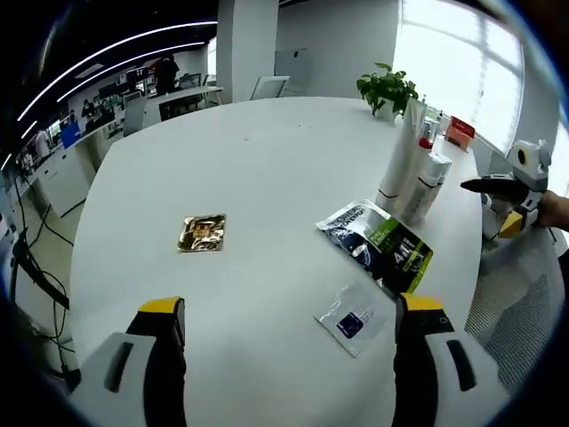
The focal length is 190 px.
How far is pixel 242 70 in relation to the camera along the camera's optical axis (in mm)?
2078

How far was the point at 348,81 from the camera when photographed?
7.062ft

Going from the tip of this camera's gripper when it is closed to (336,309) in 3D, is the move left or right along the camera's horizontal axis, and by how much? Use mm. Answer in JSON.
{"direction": "right", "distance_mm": 53}

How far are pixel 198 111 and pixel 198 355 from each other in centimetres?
98.4

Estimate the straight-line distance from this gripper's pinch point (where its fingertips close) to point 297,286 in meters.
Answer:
0.079

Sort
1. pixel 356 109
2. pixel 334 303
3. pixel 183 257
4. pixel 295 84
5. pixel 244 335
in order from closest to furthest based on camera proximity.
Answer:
pixel 244 335
pixel 334 303
pixel 183 257
pixel 356 109
pixel 295 84

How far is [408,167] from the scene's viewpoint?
0.237 meters

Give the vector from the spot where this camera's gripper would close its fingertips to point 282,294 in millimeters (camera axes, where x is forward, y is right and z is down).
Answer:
(64, -4, 36)

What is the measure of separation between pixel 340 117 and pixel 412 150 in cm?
60.8

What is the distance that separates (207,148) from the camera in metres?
0.439

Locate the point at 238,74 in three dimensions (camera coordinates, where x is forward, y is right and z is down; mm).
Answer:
(2086, -717, -1985)

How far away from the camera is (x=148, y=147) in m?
0.471

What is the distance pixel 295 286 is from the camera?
0.643ft

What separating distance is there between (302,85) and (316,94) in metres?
0.354

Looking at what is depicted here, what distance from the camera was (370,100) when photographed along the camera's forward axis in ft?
2.742

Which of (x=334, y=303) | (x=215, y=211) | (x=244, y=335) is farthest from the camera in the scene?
(x=215, y=211)

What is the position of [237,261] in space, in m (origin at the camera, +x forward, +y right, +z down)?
(0.215, -0.061, 0.058)

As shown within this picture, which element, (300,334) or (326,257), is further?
(326,257)

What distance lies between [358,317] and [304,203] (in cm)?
18.7

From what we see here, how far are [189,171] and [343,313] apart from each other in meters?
0.380

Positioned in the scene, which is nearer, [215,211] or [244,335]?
[244,335]

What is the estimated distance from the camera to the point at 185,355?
125 millimetres

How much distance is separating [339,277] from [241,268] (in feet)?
0.377

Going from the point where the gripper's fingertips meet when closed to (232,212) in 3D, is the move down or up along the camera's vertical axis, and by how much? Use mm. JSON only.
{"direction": "up", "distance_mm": 52}

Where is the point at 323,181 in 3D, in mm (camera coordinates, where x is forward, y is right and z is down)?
(345, 64, -60)

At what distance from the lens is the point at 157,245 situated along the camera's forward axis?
21.7 cm

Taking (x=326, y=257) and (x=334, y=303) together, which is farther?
(x=326, y=257)
